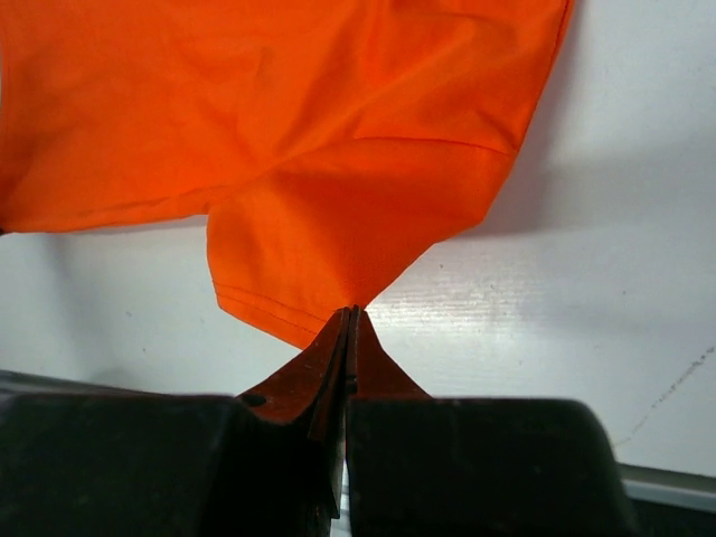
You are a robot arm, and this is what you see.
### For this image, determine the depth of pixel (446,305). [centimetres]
Roughly 26.5 cm.

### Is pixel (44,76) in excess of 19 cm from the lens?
yes

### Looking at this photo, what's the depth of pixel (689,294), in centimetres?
Its depth is about 20.3 cm.

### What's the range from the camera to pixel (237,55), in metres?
Roughly 0.295 m.

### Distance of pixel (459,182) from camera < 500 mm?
yes

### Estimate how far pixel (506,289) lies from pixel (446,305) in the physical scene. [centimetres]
Roughly 3.7 cm.

